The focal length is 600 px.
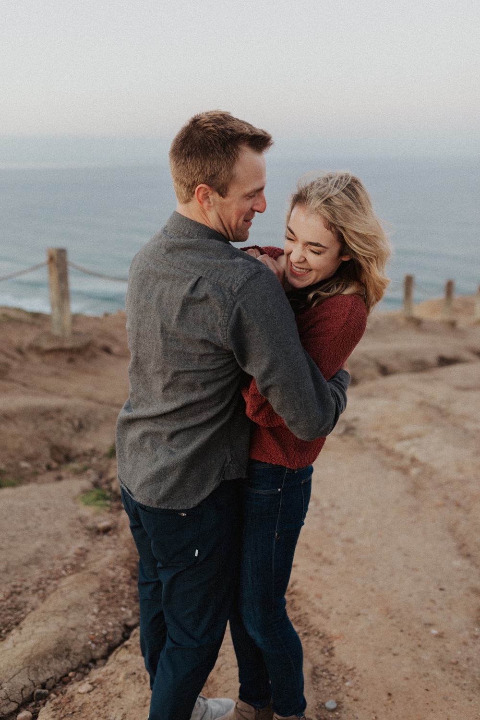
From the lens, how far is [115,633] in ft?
9.90

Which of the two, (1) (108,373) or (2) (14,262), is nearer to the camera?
(1) (108,373)

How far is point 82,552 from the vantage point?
369 centimetres

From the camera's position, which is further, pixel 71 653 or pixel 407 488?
pixel 407 488

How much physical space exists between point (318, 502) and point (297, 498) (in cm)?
263

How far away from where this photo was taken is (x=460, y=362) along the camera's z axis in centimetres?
930

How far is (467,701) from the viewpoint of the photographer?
2562mm

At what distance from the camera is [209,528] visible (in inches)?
72.9

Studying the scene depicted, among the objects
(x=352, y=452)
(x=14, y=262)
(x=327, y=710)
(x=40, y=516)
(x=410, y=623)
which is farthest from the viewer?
(x=14, y=262)

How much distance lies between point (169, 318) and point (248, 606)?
3.35 feet

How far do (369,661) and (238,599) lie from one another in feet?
3.82

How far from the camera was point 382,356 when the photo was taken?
8867 mm

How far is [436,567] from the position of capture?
3.66 meters

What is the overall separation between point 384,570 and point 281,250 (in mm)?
2365

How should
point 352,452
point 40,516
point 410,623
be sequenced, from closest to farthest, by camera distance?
point 410,623 → point 40,516 → point 352,452

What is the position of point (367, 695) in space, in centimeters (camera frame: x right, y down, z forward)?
(55, 145, 261)

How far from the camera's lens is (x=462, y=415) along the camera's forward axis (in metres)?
5.88

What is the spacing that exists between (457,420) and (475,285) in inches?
1119

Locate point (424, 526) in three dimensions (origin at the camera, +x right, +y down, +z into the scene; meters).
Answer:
(1.27, 1.15, 4.15)

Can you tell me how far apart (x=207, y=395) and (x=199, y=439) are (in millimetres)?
140

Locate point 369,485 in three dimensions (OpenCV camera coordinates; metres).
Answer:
(1.03, 1.00, 4.78)

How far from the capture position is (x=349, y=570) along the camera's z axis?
3.62 m

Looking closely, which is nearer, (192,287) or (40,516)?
(192,287)
